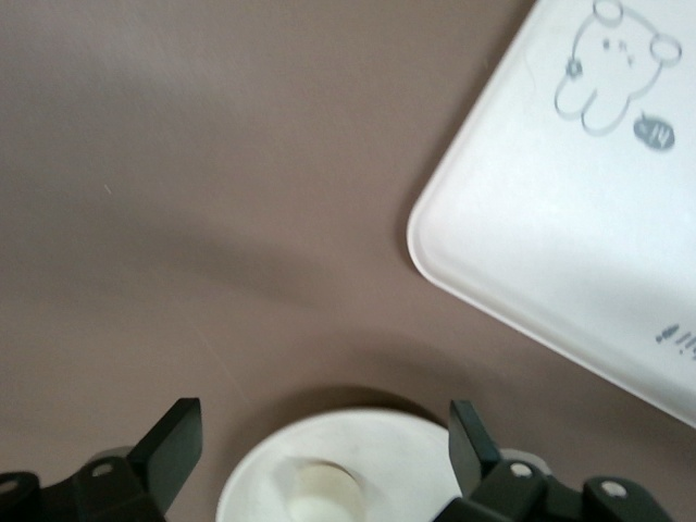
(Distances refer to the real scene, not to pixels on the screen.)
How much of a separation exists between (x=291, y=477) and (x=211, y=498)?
65mm

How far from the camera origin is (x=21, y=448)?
293mm

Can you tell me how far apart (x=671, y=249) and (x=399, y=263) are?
0.171m

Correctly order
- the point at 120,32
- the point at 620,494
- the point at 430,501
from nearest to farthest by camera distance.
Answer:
the point at 620,494 < the point at 120,32 < the point at 430,501

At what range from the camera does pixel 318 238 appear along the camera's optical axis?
262 millimetres

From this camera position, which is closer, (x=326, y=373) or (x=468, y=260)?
(x=468, y=260)

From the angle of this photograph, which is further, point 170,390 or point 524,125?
point 170,390

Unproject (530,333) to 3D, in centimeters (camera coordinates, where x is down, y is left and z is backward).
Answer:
(4.5, -11.8, -27.7)

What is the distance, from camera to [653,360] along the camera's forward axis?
27.9 centimetres

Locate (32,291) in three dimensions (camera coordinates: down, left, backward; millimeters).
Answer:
(17, 203, -266)

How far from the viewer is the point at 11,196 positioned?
0.251 meters

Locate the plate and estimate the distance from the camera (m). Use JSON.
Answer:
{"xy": [370, 462], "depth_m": 0.297}

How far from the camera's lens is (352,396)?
28.9 centimetres

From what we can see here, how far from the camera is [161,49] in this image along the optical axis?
23.4 centimetres

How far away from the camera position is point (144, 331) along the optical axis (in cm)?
27.4

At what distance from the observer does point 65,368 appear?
0.916 ft

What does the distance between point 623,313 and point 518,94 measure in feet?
0.514

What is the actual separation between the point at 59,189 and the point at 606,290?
1.134 ft
